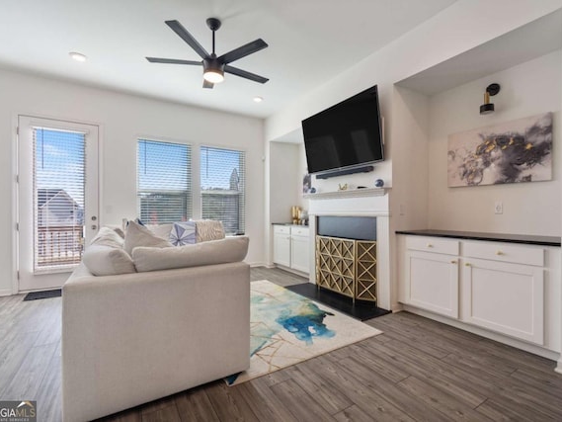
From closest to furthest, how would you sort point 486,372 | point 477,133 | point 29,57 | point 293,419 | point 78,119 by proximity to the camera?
1. point 293,419
2. point 486,372
3. point 477,133
4. point 29,57
5. point 78,119

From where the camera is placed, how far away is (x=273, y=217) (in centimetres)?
536

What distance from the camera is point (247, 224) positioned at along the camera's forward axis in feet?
17.8

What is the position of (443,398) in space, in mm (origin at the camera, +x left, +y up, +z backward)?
(-972, -1116, -1601)

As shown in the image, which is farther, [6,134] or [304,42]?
[6,134]

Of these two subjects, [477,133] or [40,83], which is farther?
[40,83]

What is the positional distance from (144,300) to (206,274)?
1.20ft

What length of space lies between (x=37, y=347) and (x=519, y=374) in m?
3.67

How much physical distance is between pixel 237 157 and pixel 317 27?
3006 mm

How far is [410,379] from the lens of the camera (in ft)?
5.86

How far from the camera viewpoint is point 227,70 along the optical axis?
272 cm

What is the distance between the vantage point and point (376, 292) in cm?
317

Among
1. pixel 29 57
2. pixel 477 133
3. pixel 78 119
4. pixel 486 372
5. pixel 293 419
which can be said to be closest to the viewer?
pixel 293 419

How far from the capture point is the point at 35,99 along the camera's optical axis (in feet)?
12.6

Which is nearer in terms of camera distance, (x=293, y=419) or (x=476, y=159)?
(x=293, y=419)

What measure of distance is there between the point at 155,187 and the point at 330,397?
4099mm

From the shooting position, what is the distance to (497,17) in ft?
7.00

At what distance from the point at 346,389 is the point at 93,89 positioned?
498 cm

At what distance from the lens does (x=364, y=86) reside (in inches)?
131

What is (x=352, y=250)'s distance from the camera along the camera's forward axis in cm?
335

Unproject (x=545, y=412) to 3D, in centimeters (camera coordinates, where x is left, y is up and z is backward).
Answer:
(-146, -111, -147)

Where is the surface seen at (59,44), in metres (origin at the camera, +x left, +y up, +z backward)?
(2.41, 1.81, -3.07)

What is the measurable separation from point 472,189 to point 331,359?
7.68ft
